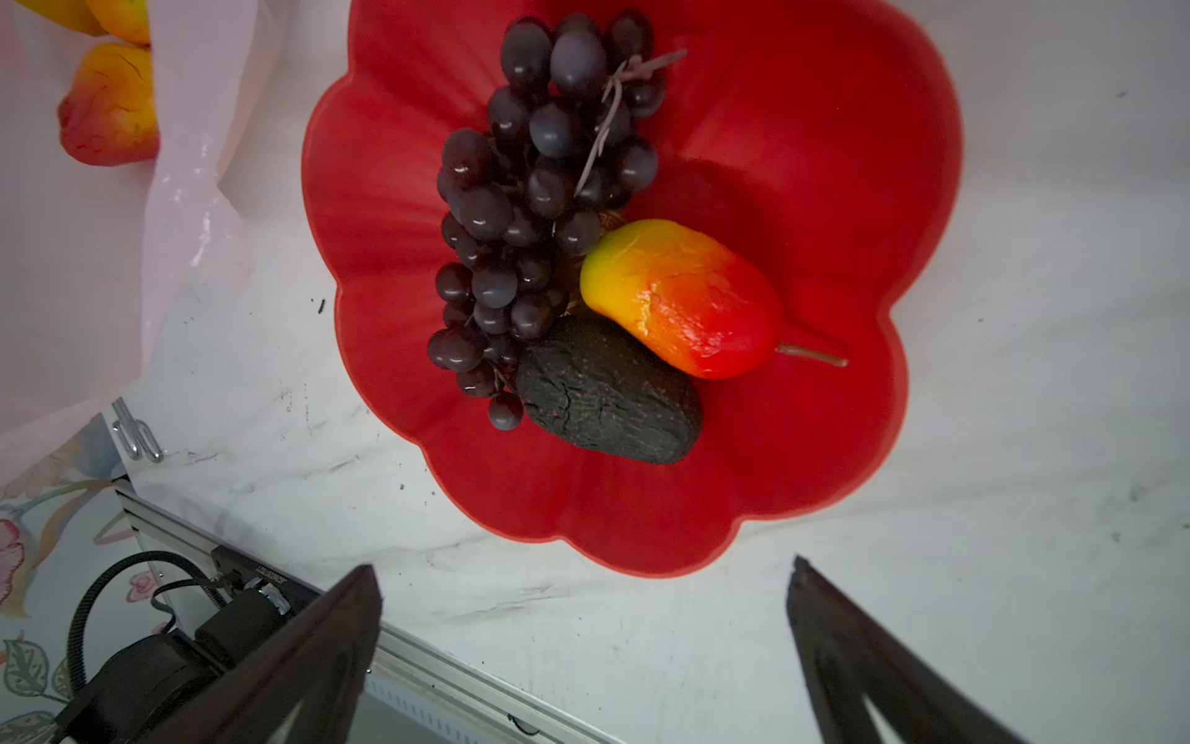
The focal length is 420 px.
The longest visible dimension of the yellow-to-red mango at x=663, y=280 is 7.4 cm.
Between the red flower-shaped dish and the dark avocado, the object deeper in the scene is the dark avocado.
